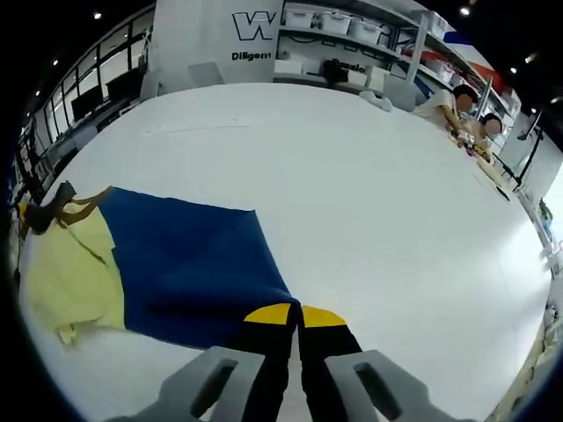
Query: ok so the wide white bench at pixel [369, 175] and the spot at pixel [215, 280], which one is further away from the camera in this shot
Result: The wide white bench at pixel [369, 175]
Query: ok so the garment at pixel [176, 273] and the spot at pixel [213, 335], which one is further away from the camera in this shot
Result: The garment at pixel [176, 273]
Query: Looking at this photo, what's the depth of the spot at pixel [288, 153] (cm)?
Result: Approximately 26.2 cm
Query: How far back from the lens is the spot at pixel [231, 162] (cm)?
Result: Approximately 23.6 cm
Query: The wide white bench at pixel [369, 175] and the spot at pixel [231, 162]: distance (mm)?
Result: Approximately 198 mm
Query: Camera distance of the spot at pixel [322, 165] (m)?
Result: Approximately 0.249 m
